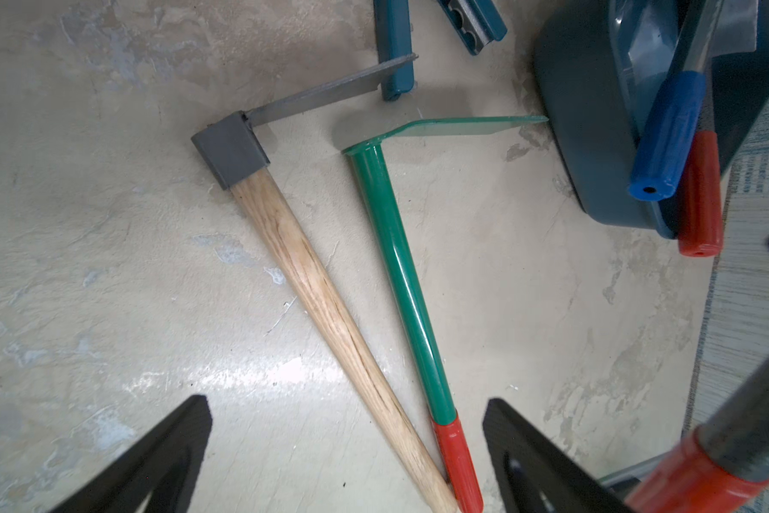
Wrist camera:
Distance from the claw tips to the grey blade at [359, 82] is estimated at 0.171 m.
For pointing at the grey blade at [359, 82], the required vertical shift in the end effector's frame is up.
